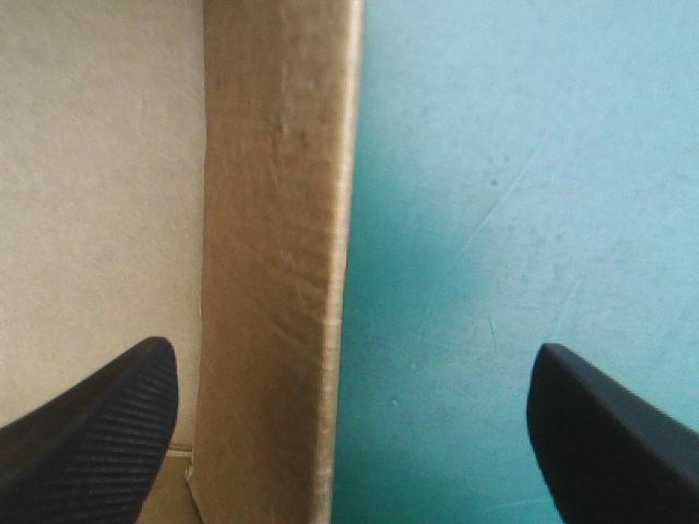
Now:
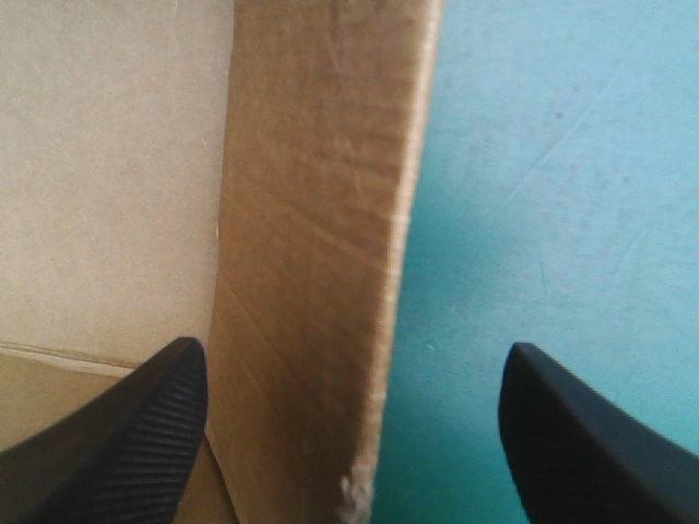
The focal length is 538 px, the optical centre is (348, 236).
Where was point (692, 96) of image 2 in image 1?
[611, 159]
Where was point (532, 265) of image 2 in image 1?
[482, 319]
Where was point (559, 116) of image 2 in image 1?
[493, 184]
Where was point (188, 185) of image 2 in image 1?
[159, 266]
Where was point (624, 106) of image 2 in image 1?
[550, 172]
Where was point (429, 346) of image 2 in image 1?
[395, 401]
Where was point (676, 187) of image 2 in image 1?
[604, 240]
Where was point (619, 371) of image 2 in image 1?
hidden
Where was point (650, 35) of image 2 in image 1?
[567, 109]
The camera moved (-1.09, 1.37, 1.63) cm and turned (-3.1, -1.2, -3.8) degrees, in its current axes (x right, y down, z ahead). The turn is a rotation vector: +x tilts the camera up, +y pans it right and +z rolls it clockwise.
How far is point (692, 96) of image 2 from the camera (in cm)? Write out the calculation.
Match in image 1: (611, 159)
Lens distortion: small
Without the rotation = (611, 159) rotated by (3.1, 1.2, 3.8) degrees = (633, 146)
Disparity in x = 633 - 692 = -59 px
Pixels from centre = 633 - 348 = 285 px
Depth = (focal length × move right - pixels from centre × move ahead) / disparity = (538 × (-1.09) - 285 × 1.63) / (-59) = (-586.42 - 464.55) / (-59) = -1050.97 / (-59) = 17.8 cm
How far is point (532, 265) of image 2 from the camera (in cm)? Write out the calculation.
Match in image 1: (482, 319)
Lens distortion: small
Without the rotation = (482, 319) rotated by (3.1, 1.2, 3.8) degrees = (488, 299)
Disparity in x = 488 - 532 = -44 px
Pixels from centre = 488 - 348 = 140 px
Depth = (focal length × move right - pixels from centre × move ahead) / disparity = (538 × (-1.09) - 140 × 1.63) / (-44) = (-586.42 - 228.2) / (-44) = -814.62 / (-44) = 18.5 cm
